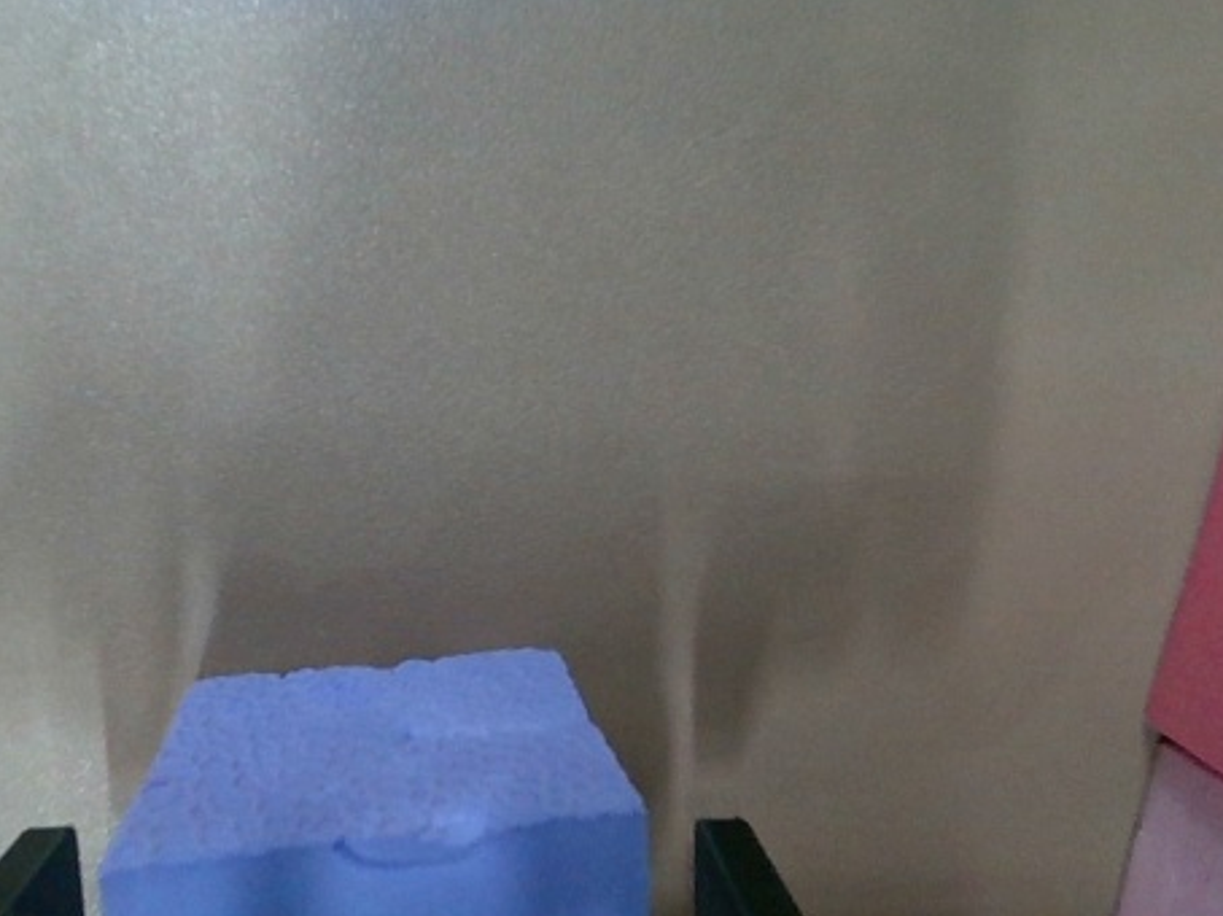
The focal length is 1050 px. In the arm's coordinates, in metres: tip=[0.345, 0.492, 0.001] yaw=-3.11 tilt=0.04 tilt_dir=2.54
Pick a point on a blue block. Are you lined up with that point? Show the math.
Blue block: at (378, 874)
Spot straight below the gripper: (391, 821)
Error right in the picture ≈ 0.000 m
Error up in the picture ≈ 0.026 m (measured in the arm's xy plane; from this camera angle, the point appears below the landing spot)
Picture right, in the arm's axes = (cos(yaw), sin(yaw)) = (cos(-3.11), sin(-3.11)) = (-1.000, -0.032)
Picture up, in the arm's axes = (-sin(yaw), cos(yaw)) = (0.032, -1.000)
Move = error right × picture right + error up × picture up = 0.000 × (-1.000, -0.032) + 0.026 × (0.032, -1.000) = (0.001, -0.026) m
Target = tip + move = (0.345, 0.492) + (0.001, -0.026) = (0.346, 0.466) m
Length of the move = √(0.001² + (-0.026)²) = 0.026 m
Lined up (within 0.02 m)? 0.026 ≥ 0.02, so no
